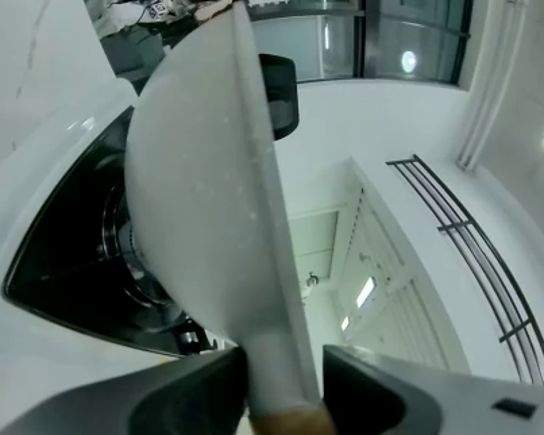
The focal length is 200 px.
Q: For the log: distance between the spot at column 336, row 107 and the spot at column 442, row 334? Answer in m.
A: approx 2.968 meters
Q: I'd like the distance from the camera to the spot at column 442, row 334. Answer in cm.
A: It's 141.5 centimeters away.
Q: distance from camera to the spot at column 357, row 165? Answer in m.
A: 2.958 meters.
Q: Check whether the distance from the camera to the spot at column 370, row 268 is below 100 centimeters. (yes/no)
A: No
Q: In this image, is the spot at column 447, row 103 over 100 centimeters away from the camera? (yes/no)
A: Yes
